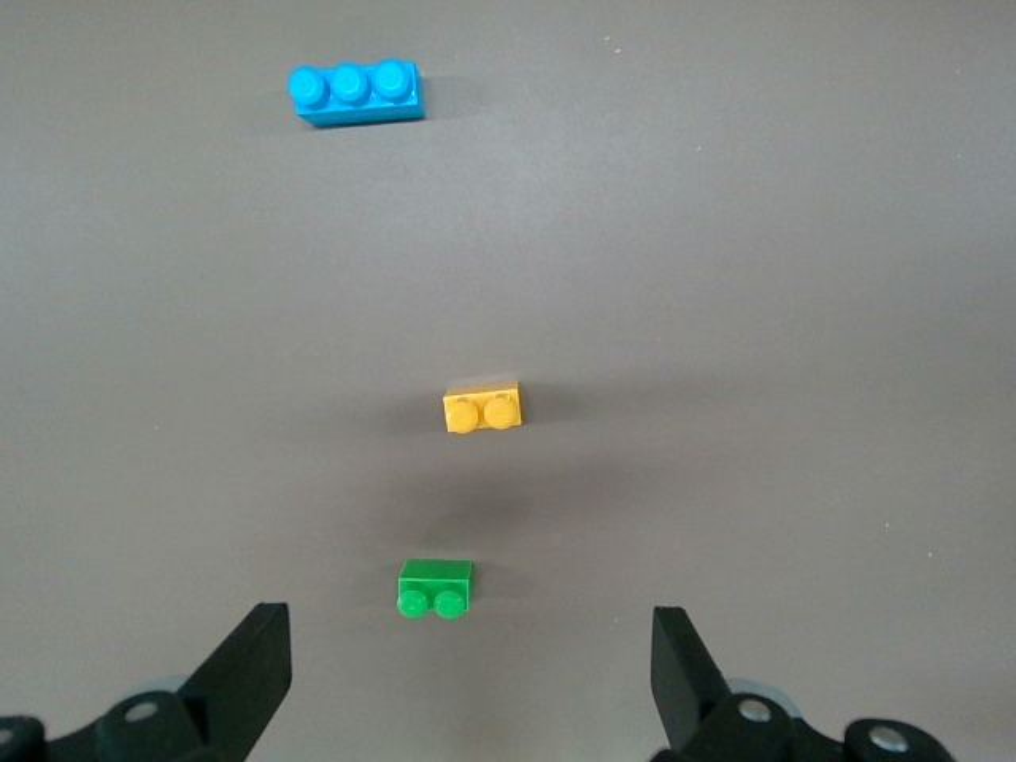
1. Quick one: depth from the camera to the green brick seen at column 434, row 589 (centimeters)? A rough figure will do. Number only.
54
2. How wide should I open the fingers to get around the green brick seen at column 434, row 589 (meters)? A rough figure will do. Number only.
0.07
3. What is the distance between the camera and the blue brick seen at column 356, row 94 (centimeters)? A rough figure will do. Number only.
45
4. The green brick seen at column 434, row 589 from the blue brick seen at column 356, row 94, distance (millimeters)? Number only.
409
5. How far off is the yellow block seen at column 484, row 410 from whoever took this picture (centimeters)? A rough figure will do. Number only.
52
